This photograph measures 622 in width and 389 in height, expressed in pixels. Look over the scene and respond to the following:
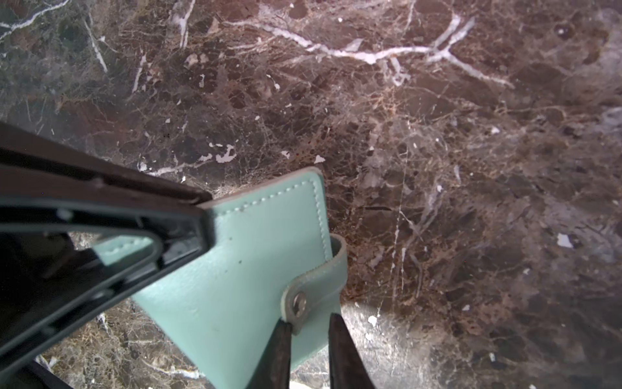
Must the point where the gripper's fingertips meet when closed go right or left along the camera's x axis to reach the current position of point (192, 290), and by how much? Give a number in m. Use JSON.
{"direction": "left", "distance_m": 0.039}

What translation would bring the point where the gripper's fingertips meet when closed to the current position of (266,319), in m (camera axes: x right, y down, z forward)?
(-0.016, -0.007, -0.008)

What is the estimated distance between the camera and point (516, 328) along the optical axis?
0.124m

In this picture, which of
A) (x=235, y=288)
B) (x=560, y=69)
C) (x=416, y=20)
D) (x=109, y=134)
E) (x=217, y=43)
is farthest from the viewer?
(x=109, y=134)

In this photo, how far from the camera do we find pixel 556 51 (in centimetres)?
12.7

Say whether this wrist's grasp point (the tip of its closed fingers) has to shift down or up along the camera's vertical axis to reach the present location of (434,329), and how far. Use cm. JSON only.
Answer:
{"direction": "down", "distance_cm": 2.4}

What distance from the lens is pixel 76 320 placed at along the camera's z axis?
6.2 cm

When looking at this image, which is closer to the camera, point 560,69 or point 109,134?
point 560,69

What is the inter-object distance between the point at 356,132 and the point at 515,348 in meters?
0.154

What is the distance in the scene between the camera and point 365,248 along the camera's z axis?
151mm

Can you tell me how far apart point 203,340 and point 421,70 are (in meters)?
0.189

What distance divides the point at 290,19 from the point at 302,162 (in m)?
0.115

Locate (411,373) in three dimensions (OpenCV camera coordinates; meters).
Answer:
(0.065, 0.102, 0.138)

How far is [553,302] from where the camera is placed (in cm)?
12.0

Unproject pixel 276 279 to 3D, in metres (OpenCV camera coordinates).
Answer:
(-0.012, 0.028, 0.083)

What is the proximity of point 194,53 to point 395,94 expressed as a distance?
192mm

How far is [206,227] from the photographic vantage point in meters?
0.070

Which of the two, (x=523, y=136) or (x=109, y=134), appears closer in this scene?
(x=523, y=136)

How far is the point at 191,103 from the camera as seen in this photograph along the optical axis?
207mm

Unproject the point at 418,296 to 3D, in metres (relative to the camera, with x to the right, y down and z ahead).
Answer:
(0.070, 0.057, 0.140)

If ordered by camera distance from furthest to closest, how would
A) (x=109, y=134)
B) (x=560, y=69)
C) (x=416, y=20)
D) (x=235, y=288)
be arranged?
(x=109, y=134) > (x=416, y=20) > (x=560, y=69) > (x=235, y=288)

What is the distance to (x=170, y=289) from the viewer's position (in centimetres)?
7.4

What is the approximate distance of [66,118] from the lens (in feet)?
0.872

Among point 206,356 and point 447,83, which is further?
point 447,83

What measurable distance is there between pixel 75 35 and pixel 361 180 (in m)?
0.390

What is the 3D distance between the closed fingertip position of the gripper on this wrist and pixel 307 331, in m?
0.006

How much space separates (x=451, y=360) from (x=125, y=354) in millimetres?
280
